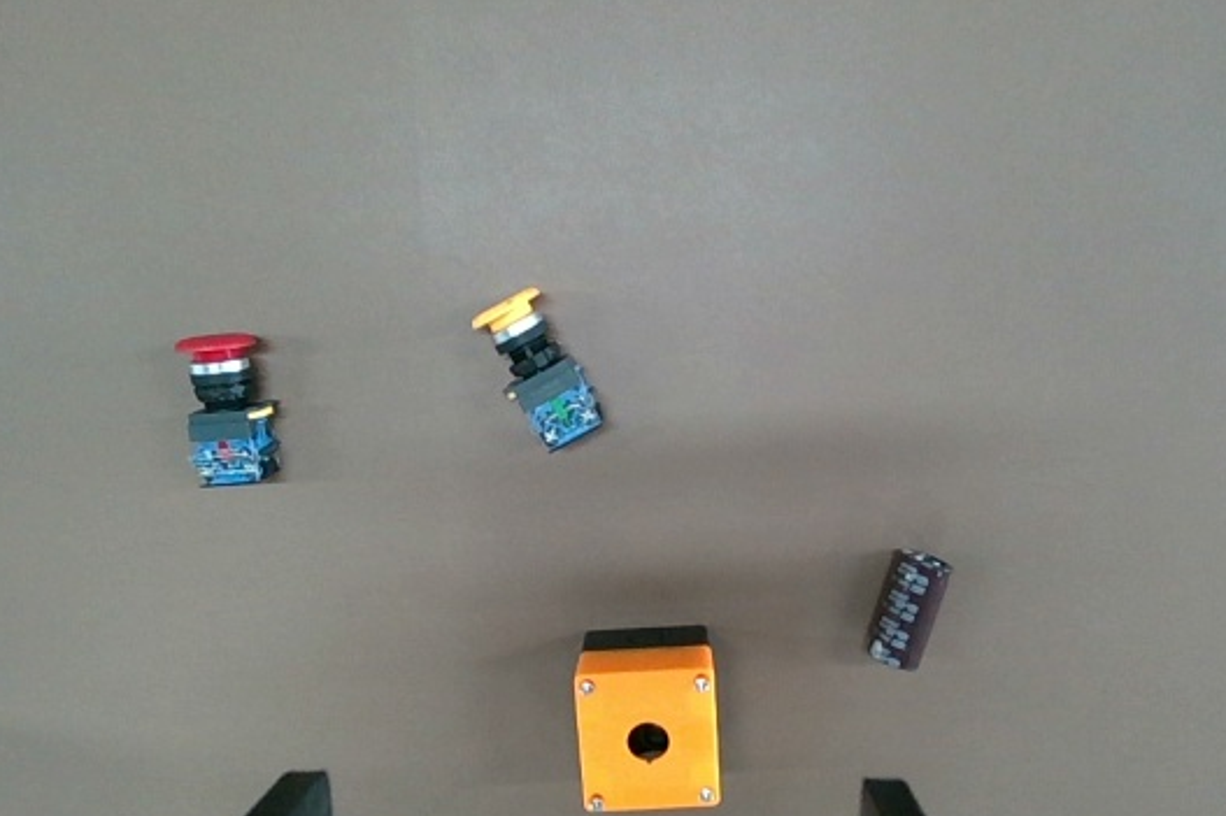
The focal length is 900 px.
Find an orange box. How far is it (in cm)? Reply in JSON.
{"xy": [645, 680], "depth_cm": 46.0}
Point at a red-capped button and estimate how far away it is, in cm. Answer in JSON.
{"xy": [210, 347], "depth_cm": 45.8}
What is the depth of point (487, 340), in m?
0.483
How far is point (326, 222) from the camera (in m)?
0.470
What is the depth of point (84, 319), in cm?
47.9
